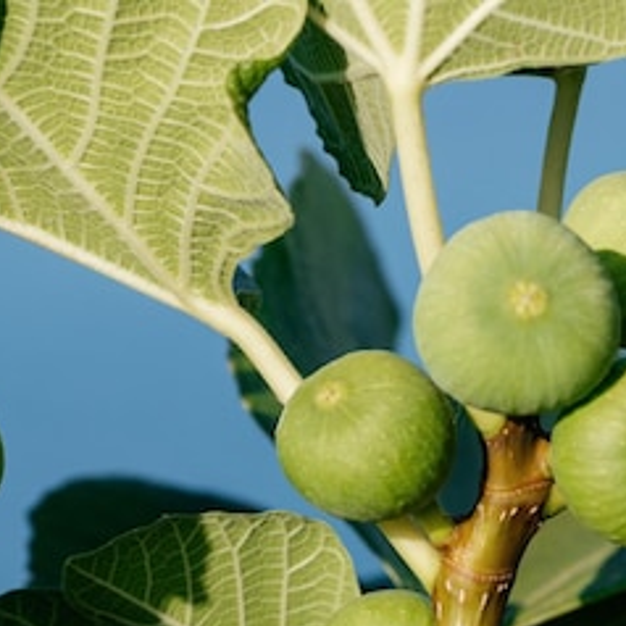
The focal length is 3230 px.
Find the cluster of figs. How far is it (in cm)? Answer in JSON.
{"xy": [603, 466], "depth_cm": 60.3}
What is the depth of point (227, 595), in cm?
72.6
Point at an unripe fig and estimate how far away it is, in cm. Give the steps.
Pixel: (516, 316)
Endpoints: (435, 259), (603, 374)
Size in pixels = sqrt((603 - 435)^2 + (374 - 259)^2) = 204 px
Physical size: about 3.8 cm
Depth = focal length * physical size / size in pixels = 3230 * 3.8 / 204 = 60.2 cm
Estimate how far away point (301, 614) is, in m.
0.733
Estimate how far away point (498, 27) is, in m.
0.683
